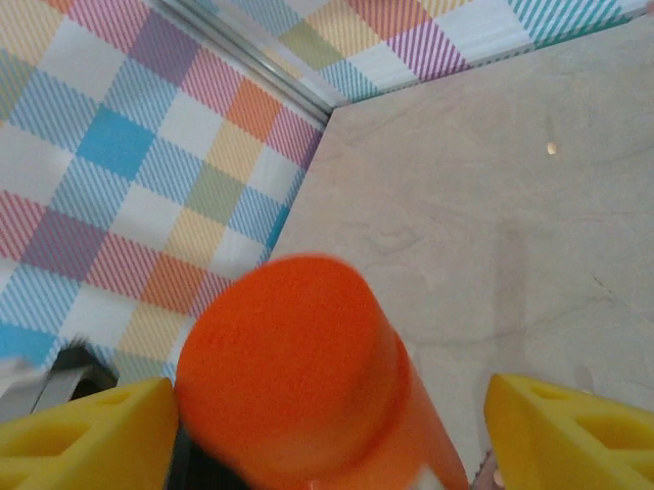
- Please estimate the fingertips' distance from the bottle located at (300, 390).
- ~18 millimeters
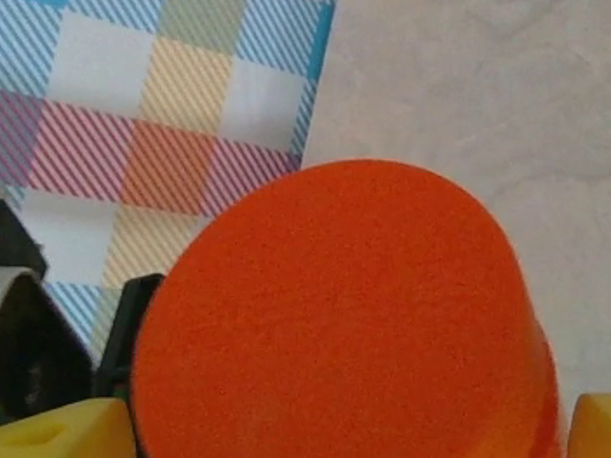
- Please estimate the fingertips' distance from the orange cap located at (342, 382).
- ~20 millimeters
